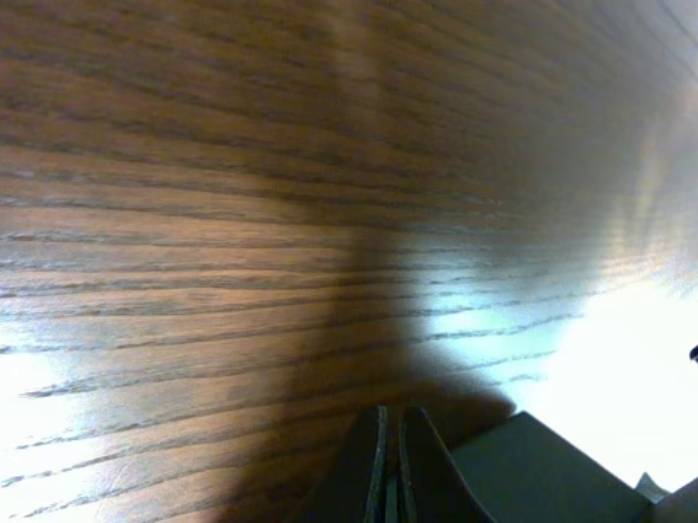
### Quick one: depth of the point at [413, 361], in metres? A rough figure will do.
0.19 m

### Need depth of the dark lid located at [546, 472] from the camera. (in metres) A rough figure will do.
0.23 m

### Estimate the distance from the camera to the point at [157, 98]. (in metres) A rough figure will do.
0.09 m

